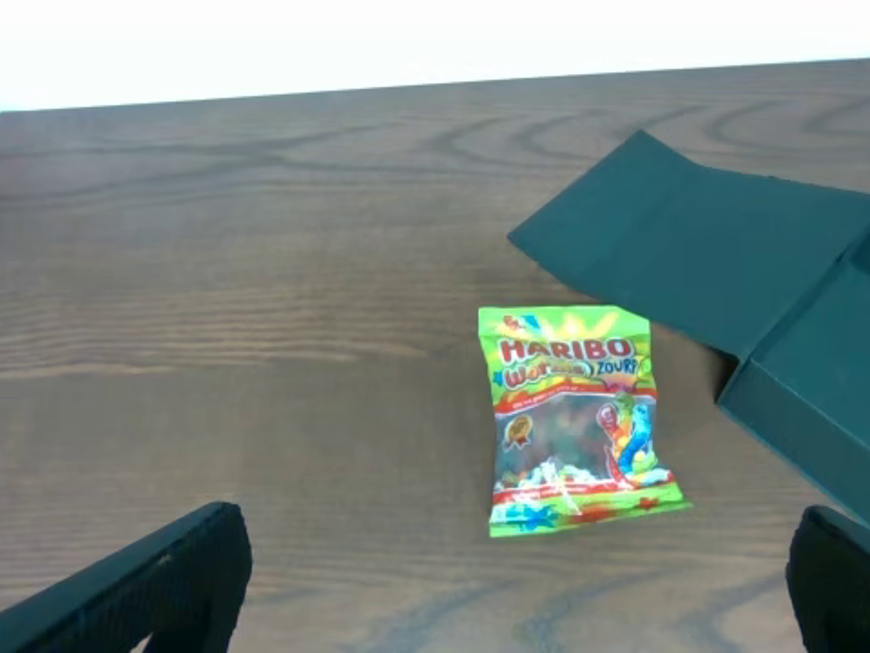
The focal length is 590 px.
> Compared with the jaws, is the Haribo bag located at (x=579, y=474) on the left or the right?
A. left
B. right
B
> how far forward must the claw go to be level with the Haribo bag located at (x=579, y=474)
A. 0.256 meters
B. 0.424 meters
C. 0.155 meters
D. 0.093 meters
A
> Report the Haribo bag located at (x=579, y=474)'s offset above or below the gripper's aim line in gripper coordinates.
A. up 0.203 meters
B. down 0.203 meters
B
